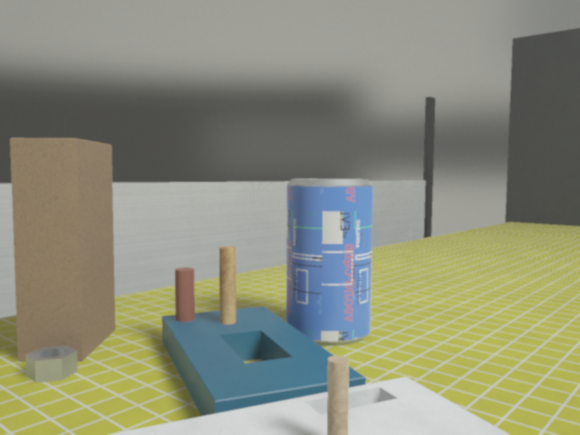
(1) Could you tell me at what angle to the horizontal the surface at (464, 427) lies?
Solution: About 0°.
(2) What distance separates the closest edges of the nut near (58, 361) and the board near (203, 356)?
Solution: About 5.9 centimeters.
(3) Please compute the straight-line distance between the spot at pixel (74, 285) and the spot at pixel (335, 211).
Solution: About 18.3 centimeters.
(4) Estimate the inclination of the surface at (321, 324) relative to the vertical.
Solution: About 0°.
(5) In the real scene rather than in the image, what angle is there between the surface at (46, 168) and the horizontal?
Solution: About 90°.
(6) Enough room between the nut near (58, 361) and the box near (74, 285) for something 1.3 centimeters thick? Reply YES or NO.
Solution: NO.
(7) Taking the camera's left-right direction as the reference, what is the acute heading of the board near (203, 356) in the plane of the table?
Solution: About 68°.
